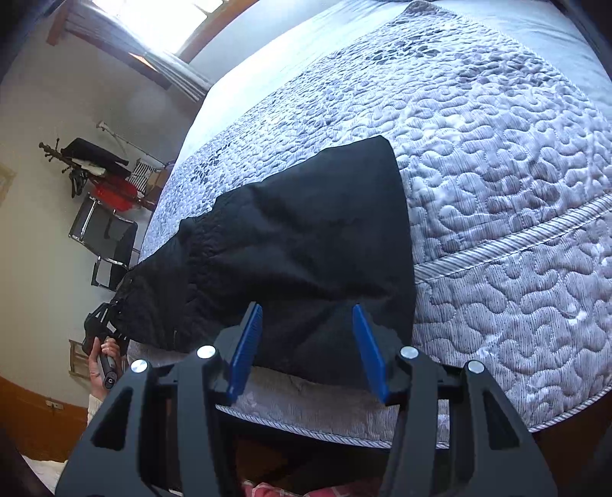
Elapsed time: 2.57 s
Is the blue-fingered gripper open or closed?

Open

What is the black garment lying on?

The black garment is on the quilted bedspread.

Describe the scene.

A black garment lies on a bed with a grey-white quilted cover, in front of a gripper with blue fingers. At the left, a hand holds a second black device near one end of the garment. Chairs and a bright window are visible in the background.

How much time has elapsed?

2.57 s

Next, the distance between the black pants at x=298, y=244 and the quilted grey bedspread at x=497, y=152. I need it in cm. Digits only.

21.9

